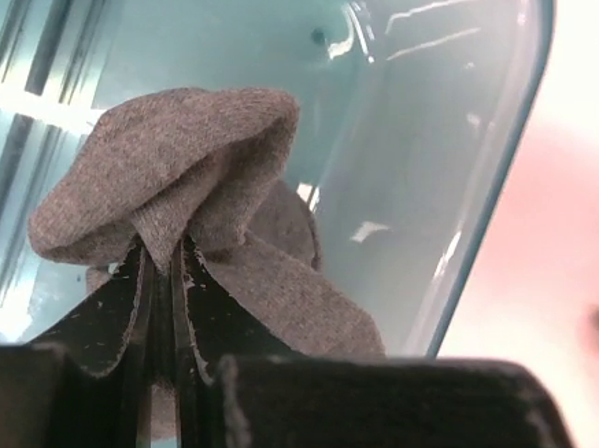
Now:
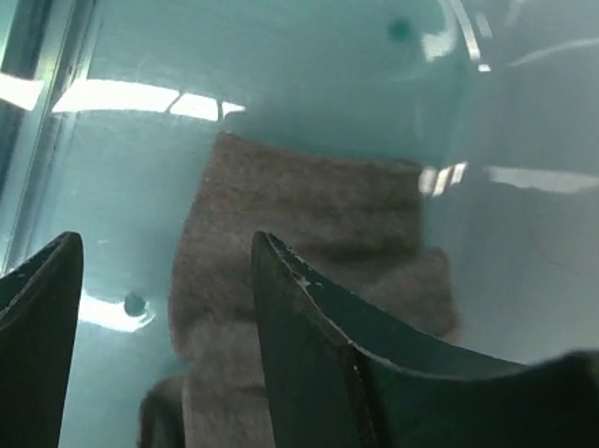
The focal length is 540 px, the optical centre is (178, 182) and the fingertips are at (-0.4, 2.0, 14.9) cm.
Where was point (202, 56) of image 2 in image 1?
[180, 63]
